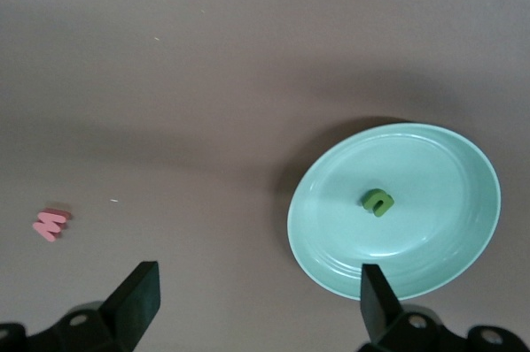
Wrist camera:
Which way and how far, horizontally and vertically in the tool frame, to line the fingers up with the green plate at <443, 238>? right by 17.4 centimetres and down by 5.6 centimetres
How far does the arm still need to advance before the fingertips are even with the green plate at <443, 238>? 17.8 centimetres
